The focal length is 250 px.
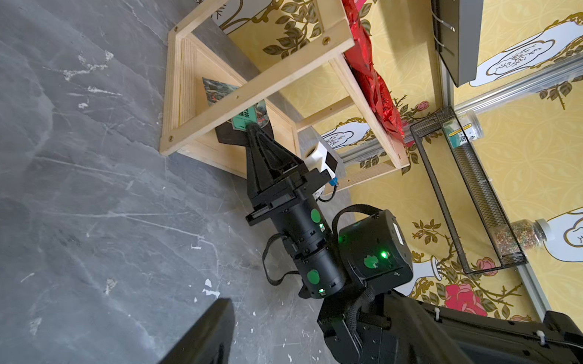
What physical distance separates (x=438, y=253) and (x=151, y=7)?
2.822 ft

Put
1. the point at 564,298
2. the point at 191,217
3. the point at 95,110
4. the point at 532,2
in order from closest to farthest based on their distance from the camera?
the point at 95,110
the point at 191,217
the point at 532,2
the point at 564,298

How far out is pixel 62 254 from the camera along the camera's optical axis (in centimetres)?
19.6

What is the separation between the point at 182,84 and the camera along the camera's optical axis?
31.7 centimetres

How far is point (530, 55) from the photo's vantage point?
644mm

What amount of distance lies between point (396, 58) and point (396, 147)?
0.34 meters

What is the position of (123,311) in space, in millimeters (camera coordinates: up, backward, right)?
(-97, -216, -134)

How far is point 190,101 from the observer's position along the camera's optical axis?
12.59 inches

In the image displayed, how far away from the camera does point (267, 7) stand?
48.2cm

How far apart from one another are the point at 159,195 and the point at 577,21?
1.00 meters

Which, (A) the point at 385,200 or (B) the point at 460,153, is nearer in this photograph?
(B) the point at 460,153

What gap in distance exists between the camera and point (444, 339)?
0.230 feet

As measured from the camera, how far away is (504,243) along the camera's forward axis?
55.9cm

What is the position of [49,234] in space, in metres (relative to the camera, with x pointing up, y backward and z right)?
(-0.035, -0.193, -0.171)

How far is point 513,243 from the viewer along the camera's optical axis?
1.797ft

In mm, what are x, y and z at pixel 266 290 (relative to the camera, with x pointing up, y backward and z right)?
(-144, -365, -34)

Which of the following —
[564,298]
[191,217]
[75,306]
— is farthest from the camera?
[564,298]

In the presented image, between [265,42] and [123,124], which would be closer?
[123,124]

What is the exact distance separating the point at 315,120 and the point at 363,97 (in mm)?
301

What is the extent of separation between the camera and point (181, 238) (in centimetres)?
27.8

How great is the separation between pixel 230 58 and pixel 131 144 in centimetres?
29.1

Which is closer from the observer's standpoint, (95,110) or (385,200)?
(95,110)

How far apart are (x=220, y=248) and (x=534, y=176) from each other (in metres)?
0.85
